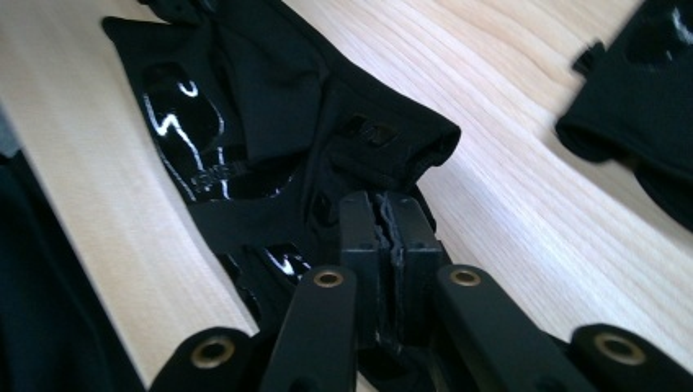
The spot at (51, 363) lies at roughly 16.2 centimeters from the camera.
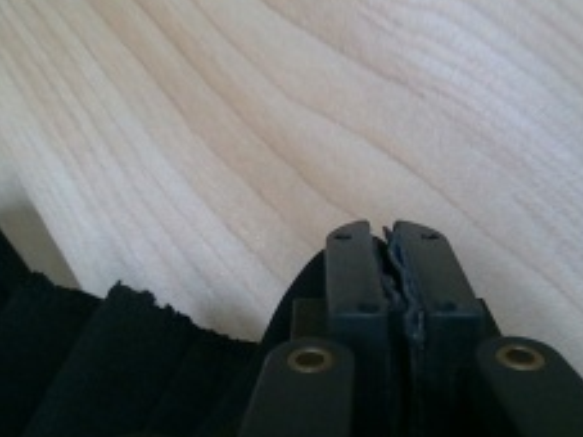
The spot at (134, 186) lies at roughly 14.3 centimeters from the camera.
